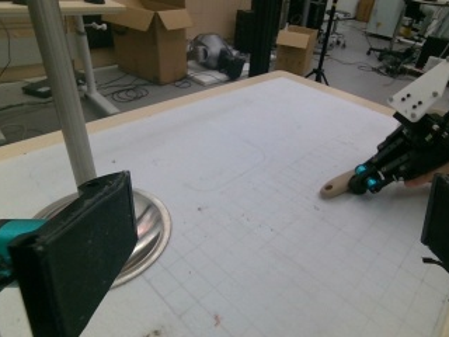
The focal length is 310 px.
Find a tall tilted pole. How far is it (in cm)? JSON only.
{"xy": [62, 90], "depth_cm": 22.8}
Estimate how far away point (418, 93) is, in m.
0.346
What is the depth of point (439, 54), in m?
3.164
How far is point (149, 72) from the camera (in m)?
2.340
